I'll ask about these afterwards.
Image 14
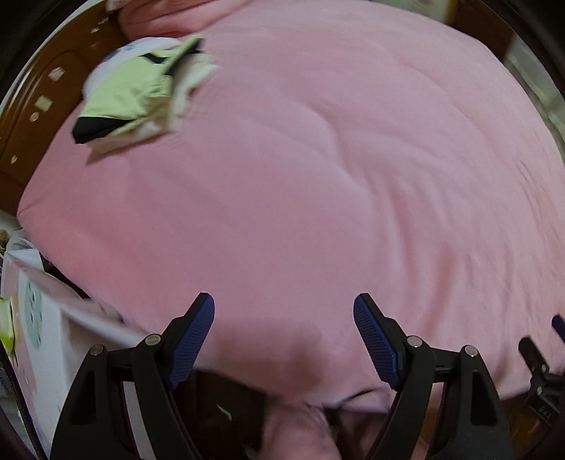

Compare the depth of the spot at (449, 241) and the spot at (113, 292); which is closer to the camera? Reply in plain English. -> The nearer one is the spot at (449, 241).
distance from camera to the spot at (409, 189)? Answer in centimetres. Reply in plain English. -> The spot at (409, 189) sits about 24.1 cm away.
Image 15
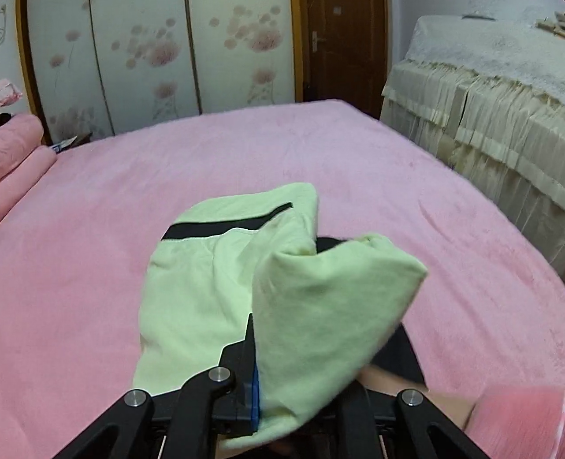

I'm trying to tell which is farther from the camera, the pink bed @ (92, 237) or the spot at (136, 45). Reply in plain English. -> That's the spot at (136, 45).
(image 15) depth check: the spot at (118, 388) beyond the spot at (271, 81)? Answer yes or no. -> no
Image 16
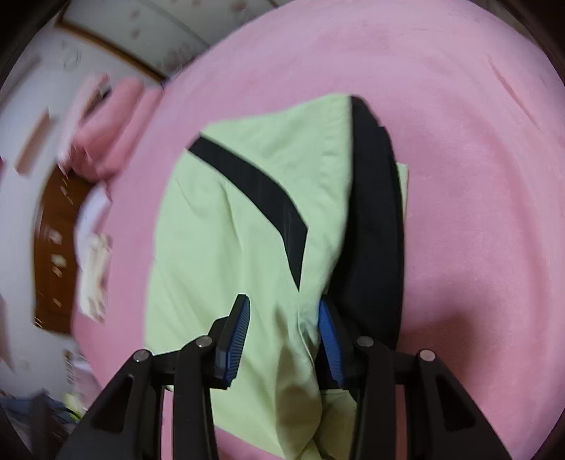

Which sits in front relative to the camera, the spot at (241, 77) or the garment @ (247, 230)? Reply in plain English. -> The garment @ (247, 230) is the nearer one.
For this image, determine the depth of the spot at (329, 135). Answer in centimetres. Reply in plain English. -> Depth: 16.8 cm.
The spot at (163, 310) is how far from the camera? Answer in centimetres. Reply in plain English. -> That's 25.6 cm.
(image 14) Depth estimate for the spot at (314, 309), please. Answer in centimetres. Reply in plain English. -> Its depth is about 22.4 cm.
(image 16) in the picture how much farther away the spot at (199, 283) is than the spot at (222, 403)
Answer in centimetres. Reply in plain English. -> The spot at (199, 283) is 5.7 cm farther back.
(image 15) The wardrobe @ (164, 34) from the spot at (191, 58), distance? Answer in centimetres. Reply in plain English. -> About 26.7 cm apart.
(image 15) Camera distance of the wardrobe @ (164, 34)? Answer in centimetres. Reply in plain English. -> Looks like 129.9 cm.
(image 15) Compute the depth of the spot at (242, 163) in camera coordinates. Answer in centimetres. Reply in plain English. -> 66.5 cm, roughly.
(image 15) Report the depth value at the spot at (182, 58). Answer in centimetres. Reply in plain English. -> Roughly 144.1 cm.
